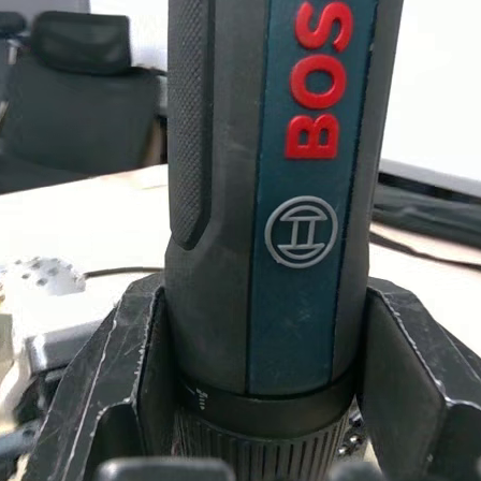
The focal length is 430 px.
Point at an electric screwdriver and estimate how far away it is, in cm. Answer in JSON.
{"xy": [282, 63], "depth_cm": 5.8}
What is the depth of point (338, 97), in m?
0.060
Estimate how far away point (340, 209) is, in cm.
6.5
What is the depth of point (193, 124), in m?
0.063
